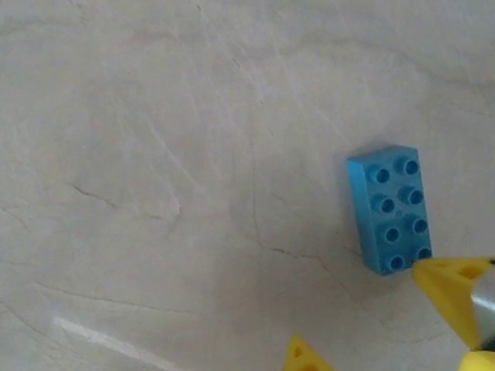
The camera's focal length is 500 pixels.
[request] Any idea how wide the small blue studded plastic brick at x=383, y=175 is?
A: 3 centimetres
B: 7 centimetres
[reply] A
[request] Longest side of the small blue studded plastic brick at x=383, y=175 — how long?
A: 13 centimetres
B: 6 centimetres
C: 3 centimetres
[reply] B
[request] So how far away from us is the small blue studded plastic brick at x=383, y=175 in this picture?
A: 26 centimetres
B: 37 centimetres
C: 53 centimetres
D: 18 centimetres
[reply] A
